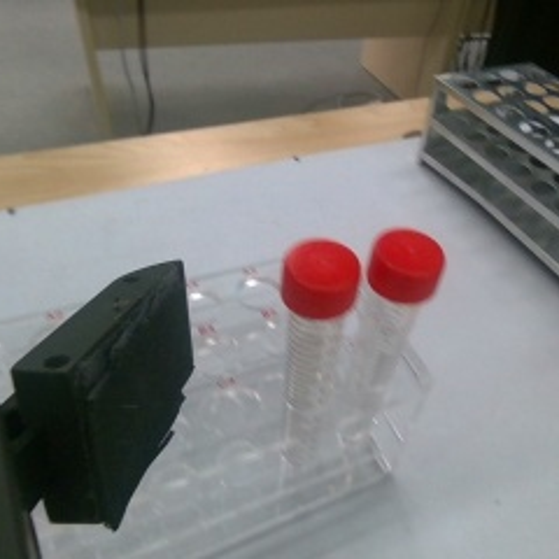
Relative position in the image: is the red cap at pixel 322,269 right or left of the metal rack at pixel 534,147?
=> Left
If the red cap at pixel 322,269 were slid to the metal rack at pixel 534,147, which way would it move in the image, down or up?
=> Up
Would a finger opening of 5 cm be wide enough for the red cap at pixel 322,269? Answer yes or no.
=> Yes
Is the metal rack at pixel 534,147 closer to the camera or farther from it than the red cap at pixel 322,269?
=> Farther
